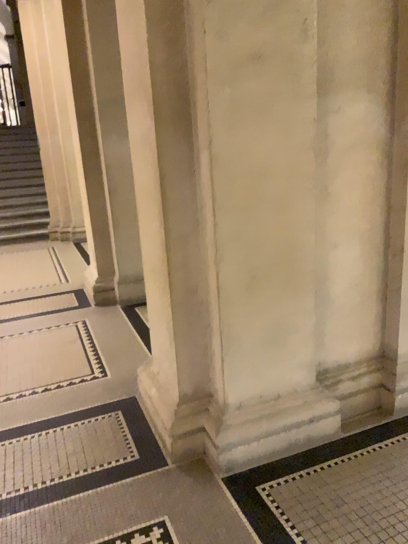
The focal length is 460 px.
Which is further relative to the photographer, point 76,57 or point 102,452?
point 76,57

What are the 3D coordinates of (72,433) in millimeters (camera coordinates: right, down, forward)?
(-738, 944, 2572)

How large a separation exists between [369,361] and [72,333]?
97.0 inches

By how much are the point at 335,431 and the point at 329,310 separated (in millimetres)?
646

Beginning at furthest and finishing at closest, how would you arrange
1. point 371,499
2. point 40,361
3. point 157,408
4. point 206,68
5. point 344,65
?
1. point 40,361
2. point 157,408
3. point 344,65
4. point 371,499
5. point 206,68

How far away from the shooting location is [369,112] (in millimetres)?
2268

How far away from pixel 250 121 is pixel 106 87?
269cm

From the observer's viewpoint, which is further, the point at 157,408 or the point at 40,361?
the point at 40,361

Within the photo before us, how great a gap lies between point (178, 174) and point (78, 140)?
2.74 metres

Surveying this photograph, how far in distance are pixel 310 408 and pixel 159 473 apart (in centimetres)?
82

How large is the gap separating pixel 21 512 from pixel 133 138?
1770 millimetres

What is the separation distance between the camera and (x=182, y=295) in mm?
2205

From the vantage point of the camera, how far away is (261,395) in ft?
7.53

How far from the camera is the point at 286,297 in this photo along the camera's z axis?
2.23 metres

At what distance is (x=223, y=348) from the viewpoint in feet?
7.26

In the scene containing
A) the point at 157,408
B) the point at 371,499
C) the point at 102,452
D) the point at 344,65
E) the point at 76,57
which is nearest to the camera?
the point at 371,499

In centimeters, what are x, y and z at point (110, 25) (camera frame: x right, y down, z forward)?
(-82, -212, 402)

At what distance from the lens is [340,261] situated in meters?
2.41

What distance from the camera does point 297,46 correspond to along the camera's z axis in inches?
76.7

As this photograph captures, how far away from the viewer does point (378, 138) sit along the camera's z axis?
232 cm

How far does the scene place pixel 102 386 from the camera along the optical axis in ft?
10.0

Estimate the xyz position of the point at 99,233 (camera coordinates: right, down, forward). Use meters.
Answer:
(-1.04, -0.33, 4.61)

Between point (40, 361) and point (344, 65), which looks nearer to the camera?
point (344, 65)
